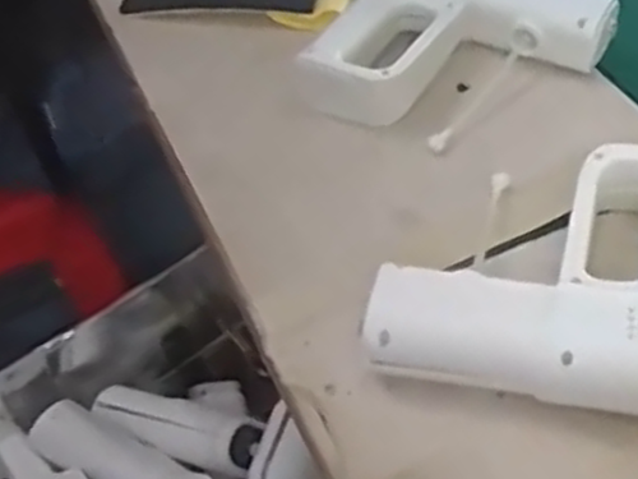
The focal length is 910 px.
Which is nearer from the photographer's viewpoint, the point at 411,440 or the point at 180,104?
the point at 411,440

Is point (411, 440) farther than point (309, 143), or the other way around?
point (309, 143)

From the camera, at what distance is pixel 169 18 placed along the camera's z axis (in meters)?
0.84

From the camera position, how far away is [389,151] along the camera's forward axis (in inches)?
27.55

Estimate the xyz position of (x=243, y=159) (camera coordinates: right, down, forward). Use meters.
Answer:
(-0.059, -0.062, 0.706)

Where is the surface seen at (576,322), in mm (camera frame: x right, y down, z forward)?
(147, 47, 518)

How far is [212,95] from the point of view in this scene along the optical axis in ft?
2.48

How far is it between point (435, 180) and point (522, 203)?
0.07 meters

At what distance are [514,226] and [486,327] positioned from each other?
13.0 centimetres

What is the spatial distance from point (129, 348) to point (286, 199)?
1.806 ft

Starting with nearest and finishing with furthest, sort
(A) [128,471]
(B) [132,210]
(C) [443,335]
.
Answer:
(C) [443,335], (A) [128,471], (B) [132,210]

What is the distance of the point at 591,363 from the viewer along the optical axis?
1.662ft

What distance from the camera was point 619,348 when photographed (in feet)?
1.65

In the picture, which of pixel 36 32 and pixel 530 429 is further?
pixel 36 32

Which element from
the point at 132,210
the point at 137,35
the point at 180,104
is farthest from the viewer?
the point at 132,210

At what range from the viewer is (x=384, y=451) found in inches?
21.38

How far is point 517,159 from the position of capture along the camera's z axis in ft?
2.23

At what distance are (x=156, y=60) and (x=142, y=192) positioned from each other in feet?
2.13

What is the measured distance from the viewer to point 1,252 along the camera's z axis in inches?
40.79

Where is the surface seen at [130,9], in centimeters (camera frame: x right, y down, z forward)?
(-17.5, -21.4, 84.7)

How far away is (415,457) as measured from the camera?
0.54 m

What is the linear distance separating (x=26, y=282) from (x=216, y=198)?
873mm

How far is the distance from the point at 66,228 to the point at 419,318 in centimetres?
61.2
